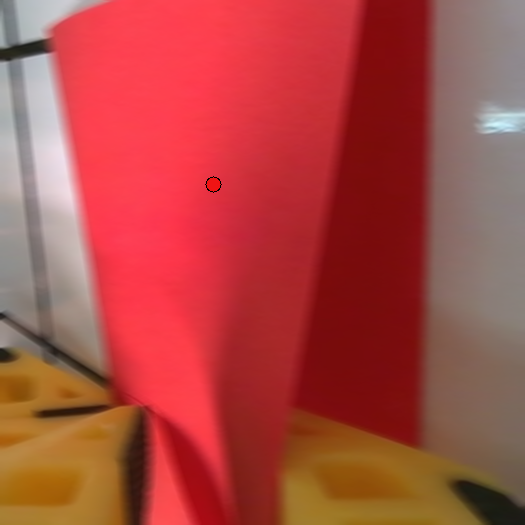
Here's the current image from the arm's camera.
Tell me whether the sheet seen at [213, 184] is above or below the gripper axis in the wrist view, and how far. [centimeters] up: 4.2
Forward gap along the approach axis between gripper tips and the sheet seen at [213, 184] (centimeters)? 1.4
